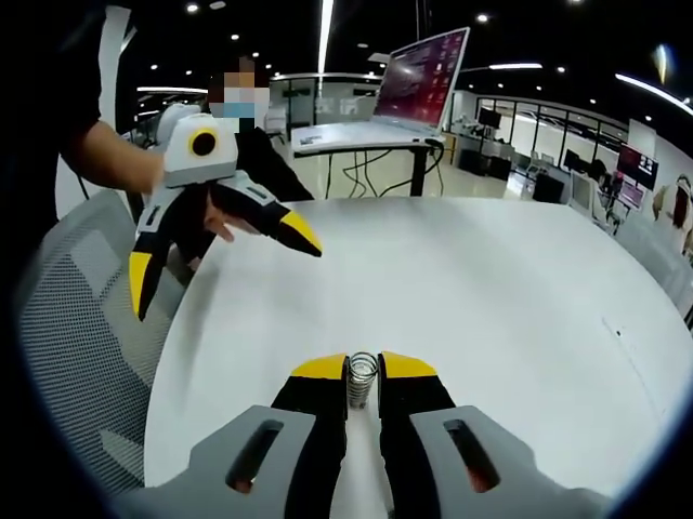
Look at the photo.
Input: Can you tell me which is farther away, the spring at pixel (361,388) or the spot at (538,231)?
(A) the spot at (538,231)
(B) the spring at pixel (361,388)
Output: A
Input: distance camera the spot at (290,240)
(A) 11.5 centimeters
(B) 33.2 centimeters
(C) 19.5 centimeters
Output: C
Input: How far into the scene is the spot at (523,345), counting from the camera?
(A) 30.8 centimeters
(B) 10.7 centimeters
(C) 18.1 centimeters
(D) 52.4 centimeters
Output: C
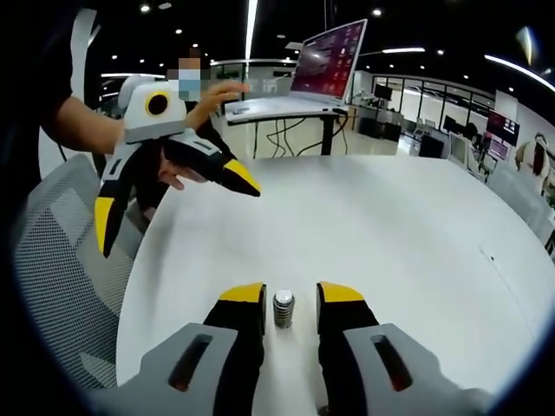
Input: Can you tell me which is farther away, the spring at pixel (284,307) or the spot at (361,207)?
(A) the spring at pixel (284,307)
(B) the spot at (361,207)
Output: B
Input: distance camera the spot at (364,90)
(A) 487.0 centimeters
(B) 853.6 centimeters
Output: A
Input: How far into the scene is the spot at (322,296), counting from the camera?
(A) 17.3 centimeters
(B) 8.6 centimeters
Output: B
